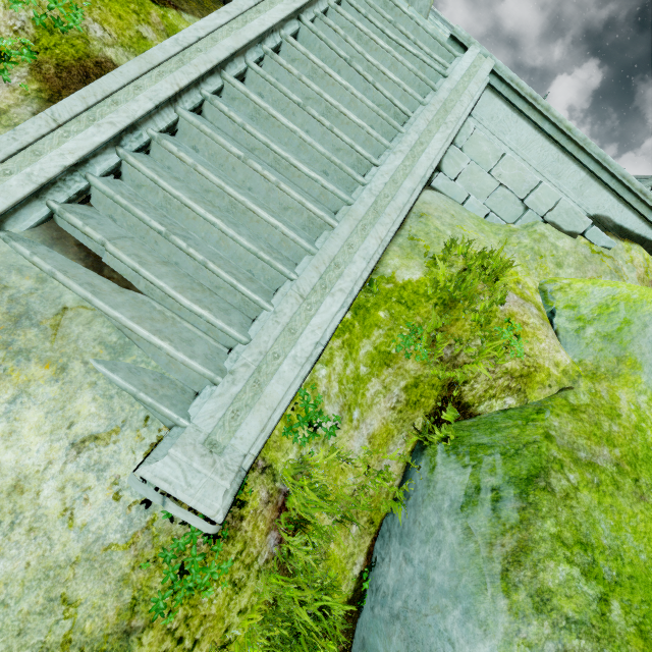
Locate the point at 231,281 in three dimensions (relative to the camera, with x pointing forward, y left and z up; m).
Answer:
(3.02, 0.87, 0.41)

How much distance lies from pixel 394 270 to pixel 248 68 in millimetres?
3021

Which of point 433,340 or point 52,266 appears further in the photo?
point 433,340

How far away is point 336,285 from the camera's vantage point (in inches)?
126

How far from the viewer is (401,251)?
4.58 metres

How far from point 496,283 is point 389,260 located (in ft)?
4.59

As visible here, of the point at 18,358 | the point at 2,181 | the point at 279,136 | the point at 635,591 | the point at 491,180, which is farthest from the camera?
the point at 491,180

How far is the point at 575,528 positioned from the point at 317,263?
3.37m

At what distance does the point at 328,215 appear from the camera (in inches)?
139

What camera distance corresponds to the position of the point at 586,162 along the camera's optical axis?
229 inches

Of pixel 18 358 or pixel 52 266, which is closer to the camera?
pixel 18 358

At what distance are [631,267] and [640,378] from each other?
2921 millimetres

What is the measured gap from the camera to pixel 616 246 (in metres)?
6.12

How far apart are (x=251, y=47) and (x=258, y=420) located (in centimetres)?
428

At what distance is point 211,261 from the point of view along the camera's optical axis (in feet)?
9.91

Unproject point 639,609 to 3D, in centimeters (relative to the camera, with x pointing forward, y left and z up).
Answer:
(265, -255, -231)

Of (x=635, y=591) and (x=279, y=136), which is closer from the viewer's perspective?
(x=635, y=591)

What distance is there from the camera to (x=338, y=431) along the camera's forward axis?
11.8ft

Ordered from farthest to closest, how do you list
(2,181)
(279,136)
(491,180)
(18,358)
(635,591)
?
(491,180) → (279,136) → (635,591) → (2,181) → (18,358)

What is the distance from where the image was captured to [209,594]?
246 cm

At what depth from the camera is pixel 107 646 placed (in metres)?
2.12

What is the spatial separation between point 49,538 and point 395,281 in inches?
157

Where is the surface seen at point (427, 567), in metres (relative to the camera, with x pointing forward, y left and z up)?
(3.11, -0.97, -2.31)
